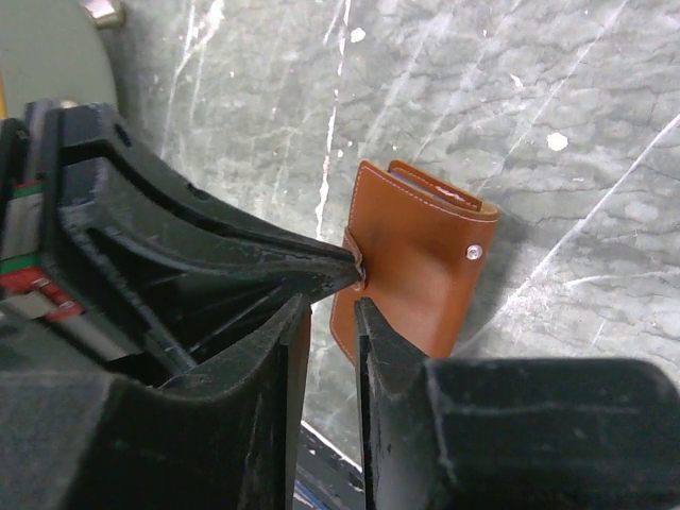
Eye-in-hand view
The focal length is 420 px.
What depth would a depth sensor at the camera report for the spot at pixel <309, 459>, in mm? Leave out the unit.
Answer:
311
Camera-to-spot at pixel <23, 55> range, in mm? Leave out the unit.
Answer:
291
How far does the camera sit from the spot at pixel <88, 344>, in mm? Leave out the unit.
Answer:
115
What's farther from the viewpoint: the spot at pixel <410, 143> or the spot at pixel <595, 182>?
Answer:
spot at pixel <410, 143>
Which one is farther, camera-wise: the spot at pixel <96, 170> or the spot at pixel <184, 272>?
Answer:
spot at pixel <184, 272>
